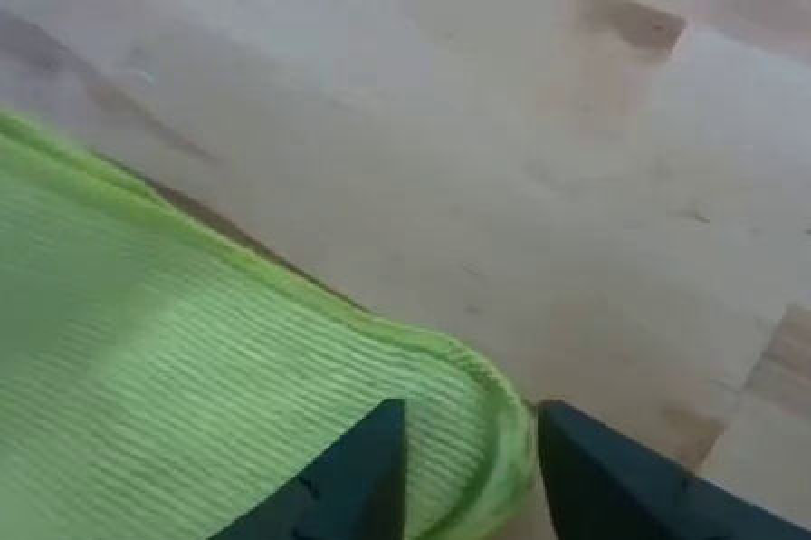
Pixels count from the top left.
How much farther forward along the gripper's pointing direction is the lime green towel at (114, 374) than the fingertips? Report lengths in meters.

0.024 metres.

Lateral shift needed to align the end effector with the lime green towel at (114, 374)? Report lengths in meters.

0.082 metres left.

